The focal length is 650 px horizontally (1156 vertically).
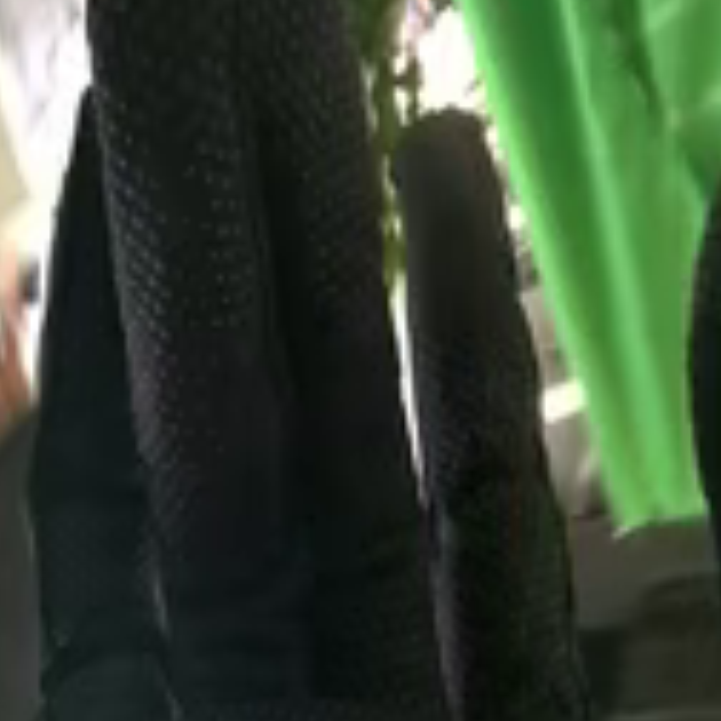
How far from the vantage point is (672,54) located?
1.292m

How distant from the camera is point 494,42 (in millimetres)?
1403

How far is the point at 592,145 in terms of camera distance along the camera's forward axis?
1401mm

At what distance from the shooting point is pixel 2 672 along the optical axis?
651 mm

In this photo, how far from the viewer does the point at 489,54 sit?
4.632 ft
